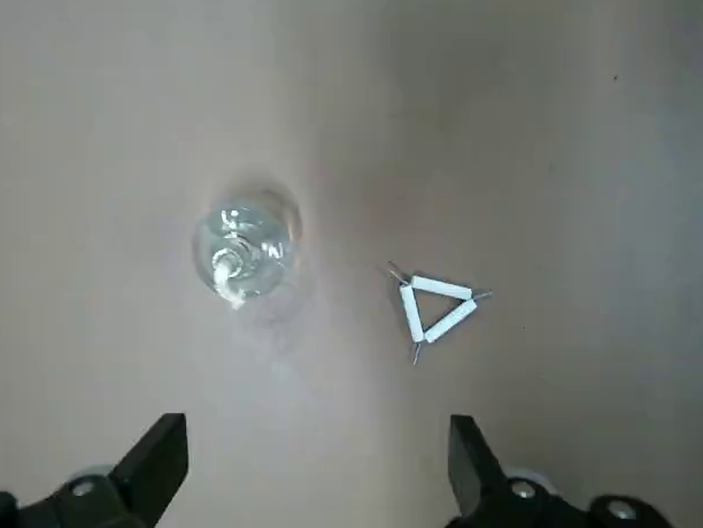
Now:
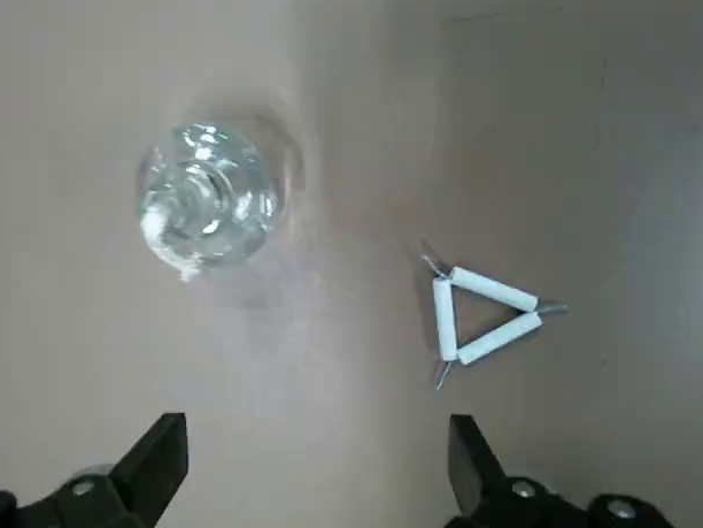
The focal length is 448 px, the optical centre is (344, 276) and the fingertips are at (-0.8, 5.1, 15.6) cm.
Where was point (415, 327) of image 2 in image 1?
[391, 322]
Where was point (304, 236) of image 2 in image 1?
[307, 270]
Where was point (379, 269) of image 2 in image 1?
[362, 285]
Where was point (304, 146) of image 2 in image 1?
[301, 207]
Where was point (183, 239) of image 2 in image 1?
[234, 282]
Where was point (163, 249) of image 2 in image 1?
[224, 290]
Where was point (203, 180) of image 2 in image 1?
[242, 241]
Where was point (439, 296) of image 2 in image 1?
[405, 297]
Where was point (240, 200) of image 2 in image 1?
[266, 251]
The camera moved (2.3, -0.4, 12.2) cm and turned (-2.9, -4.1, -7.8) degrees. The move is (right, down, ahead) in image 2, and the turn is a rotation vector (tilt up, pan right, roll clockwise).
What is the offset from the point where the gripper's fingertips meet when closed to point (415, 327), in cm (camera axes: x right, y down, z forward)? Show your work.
Same point in image 1: (391, 322)
Lens distortion: small
With the camera's turn undone = (391, 322) rotated by (2.9, 4.1, 7.8) degrees = (418, 308)
Parallax in y = 308 - 327 = -19 px
Pixels from centre = 308 - 276 = 32 px
Depth = (focal length × move down - pixels from centre × move ahead) / parallax = (448 × (-0.4) - 32 × 12.2) / (-19) = (-179.2 - 390.4) / (-19) = -569.6 / (-19) = 30.0 cm
Right of the camera = (x - centre x) × depth / focal length = (415 - 344) × 30.0 / 448 = 4.8 cm
Down from the camera = (y - centre y) × depth / focal length = (327 - 276) × 30.0 / 448 = 3.4 cm
Offset = (right, down, depth) - fingertips = (4.8, 3.4, 30.0) - (-0.8, 5.1, 15.6) = (5.6, -1.7, 14.4) cm
Would the fingertips close on that exact spot? no
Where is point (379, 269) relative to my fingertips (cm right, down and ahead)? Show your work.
Same point in image 1: (362, 285)
Lens distortion: small
With the camera's turn undone = (362, 285) rotated by (2.9, 4.1, 7.8) degrees = (394, 267)
Parallax in x = 394 - 379 = 15 px
Pixels from centre = 394 - 344 = 50 px
Depth = (focal length × move right - pixels from centre × move ahead) / parallax = (448 × 2.3 - 50 × 12.2) / 15 = (1030.4 - 610) / 15 = 420.4 / 15 = 28.0 cm
Right of the camera = (x - centre x) × depth / focal length = (379 - 344) × 28.0 / 448 = 2.2 cm
Down from the camera = (y - centre y) × depth / focal length = (269 - 276) × 28.0 / 448 = -0.4 cm
Offset = (right, down, depth) - fingertips = (2.2, -0.4, 28.0) - (-0.8, 5.1, 15.6) = (3.0, -5.5, 12.4) cm
Would the fingertips close on that exact spot? no
